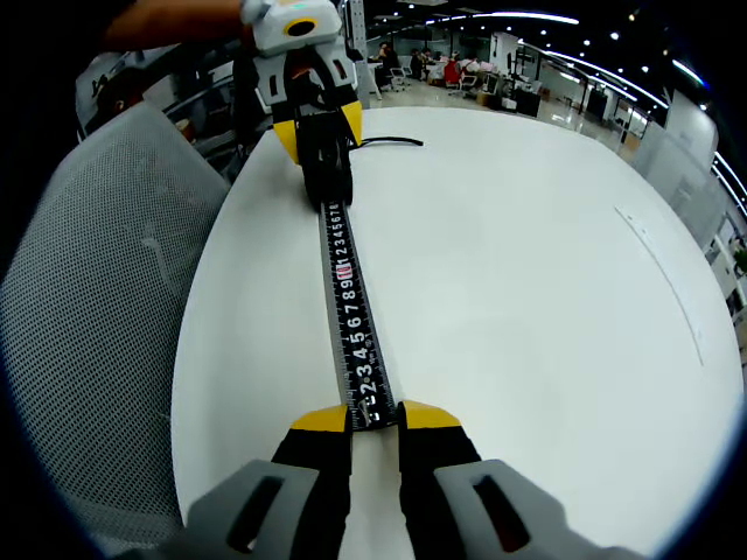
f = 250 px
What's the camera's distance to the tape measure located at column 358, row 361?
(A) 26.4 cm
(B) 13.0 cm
B
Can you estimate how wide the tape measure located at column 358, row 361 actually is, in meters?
0.027 m
